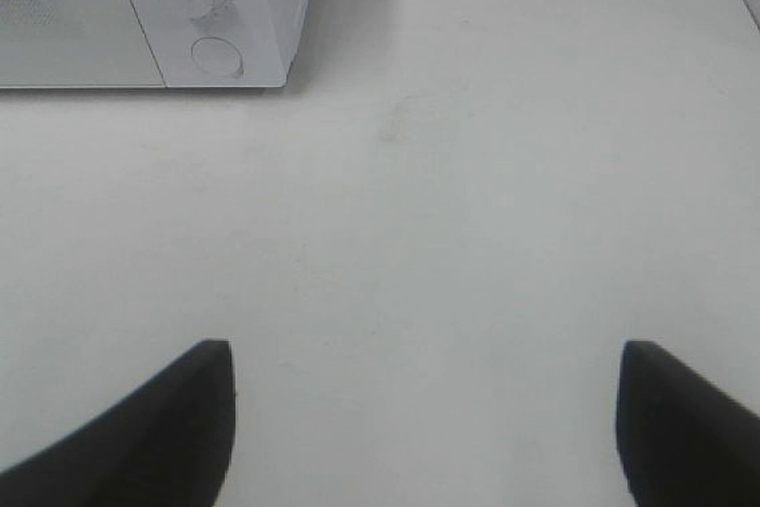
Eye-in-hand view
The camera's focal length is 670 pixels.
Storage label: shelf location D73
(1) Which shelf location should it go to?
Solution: D73
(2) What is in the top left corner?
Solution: A grey, boxy appliance with a round knob.
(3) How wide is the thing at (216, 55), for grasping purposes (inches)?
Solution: Measured across, the thing at (216, 55) comes to 1.4 in.
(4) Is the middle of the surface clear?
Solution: Yes, it's clear.
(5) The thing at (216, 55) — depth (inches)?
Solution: Measured from the camera, the thing at (216, 55) is 19.4 in away.
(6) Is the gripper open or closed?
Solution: Open.
